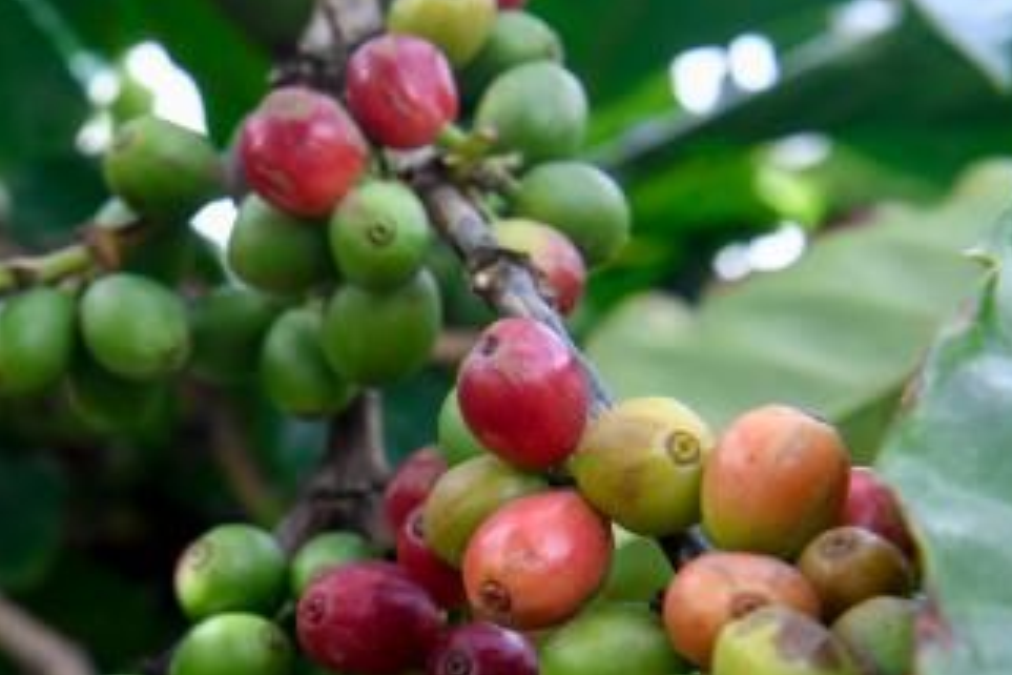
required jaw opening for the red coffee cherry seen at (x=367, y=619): 11 millimetres
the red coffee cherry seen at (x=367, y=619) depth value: 331 millimetres
